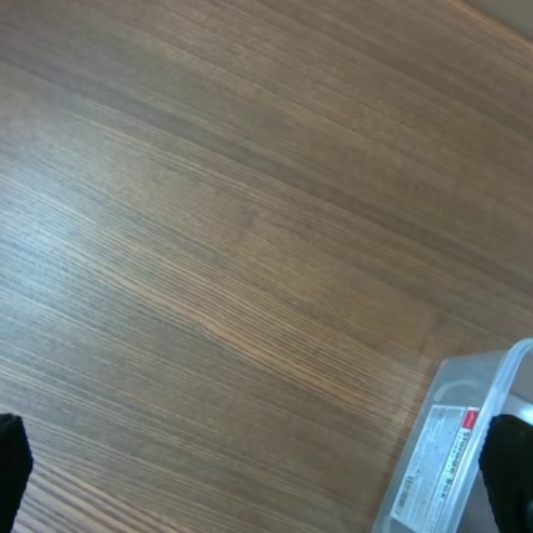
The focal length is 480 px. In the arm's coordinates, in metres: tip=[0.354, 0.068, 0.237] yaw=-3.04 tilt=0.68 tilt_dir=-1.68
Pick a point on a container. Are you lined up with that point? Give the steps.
Container: pixel (530, 382)
Spot straight below the gripper: (198, 389)
Error right in the image ≈ 0.257 m
Error up in the image ≈ 0.004 m
Image right, in the arm's axes = (cos(yaw), sin(yaw)) = (cos(-3.04), sin(-3.04)) = (-0.995, -0.101)
Image up, in the arm's axes = (-sin(yaw), cos(yaw)) = (0.101, -0.995)
Move = error right * image right + error up * image up = 0.257 * (-0.995, -0.101) + 0.004 * (0.101, -0.995) = (-0.255, -0.030) m
Goal = tip + move = (0.354, 0.068) + (-0.255, -0.030) = (0.099, 0.038) m
Length of the move = sqrt((-0.255)^2 + (-0.030)^2) = 0.257 m
Lined up (within 0.02 m)? 0.257 >= 0.02, so no
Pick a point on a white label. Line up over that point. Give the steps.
White label: pixel (422, 495)
Spot straight below the gripper: (198, 389)
Error right in the image ≈ 0.137 m
Error up in the image ≈ -0.062 m
Image right, in the arm's axes = (cos(yaw), sin(yaw)) = (cos(-3.04), sin(-3.04)) = (-0.995, -0.101)
Image up, in the arm's axes = (-sin(yaw), cos(yaw)) = (0.101, -0.995)
Move = error right * image right + error up * image up = 0.137 * (-0.995, -0.101) + (-0.062) * (0.101, -0.995) = (-0.143, 0.048) m
Goal = tip + move = (0.354, 0.068) + (-0.143, 0.048) = (0.211, 0.116) m
Length of the move = sqrt((-0.143)^2 + 0.048^2) = 0.151 m
Lined up already (within 0.02 m)? 0.151 >= 0.02, so no
